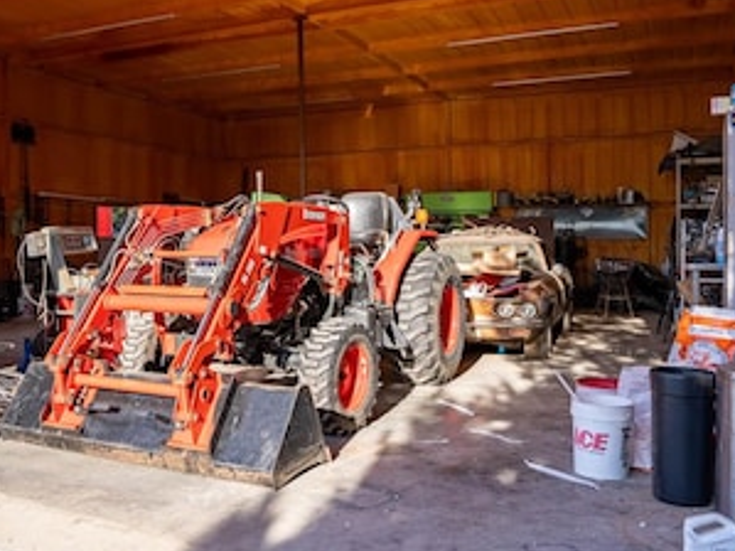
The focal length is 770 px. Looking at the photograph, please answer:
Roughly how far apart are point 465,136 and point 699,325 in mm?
14280

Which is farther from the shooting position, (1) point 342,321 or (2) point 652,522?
(1) point 342,321

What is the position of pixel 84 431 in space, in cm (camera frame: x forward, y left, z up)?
(415, 159, -87)

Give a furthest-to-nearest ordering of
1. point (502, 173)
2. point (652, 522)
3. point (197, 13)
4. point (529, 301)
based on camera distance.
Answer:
point (502, 173)
point (197, 13)
point (529, 301)
point (652, 522)

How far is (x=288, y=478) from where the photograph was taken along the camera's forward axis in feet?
12.6

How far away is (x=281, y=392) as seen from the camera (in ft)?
13.1

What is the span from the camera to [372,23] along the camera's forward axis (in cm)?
1277

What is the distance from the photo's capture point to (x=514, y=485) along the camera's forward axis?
4.01 meters

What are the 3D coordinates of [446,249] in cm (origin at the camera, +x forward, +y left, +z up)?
(880, -83, 30)

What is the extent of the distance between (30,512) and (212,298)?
139 centimetres

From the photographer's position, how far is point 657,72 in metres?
16.6

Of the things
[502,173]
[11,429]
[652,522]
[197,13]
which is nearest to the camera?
[652,522]

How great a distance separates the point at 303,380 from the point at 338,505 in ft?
3.74

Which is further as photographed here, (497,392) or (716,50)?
(716,50)

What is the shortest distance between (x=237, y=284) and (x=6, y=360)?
446cm

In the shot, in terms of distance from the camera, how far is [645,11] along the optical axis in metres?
12.5

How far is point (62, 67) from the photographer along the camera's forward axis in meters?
14.3

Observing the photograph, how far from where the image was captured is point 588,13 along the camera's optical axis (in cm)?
1260

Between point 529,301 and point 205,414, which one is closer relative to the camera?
point 205,414

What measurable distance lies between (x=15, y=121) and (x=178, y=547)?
41.0 ft

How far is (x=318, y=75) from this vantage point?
16.3 m

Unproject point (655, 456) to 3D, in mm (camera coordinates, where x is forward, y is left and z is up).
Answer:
(3817, -1300, -831)

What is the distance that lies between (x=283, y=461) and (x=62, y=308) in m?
3.71
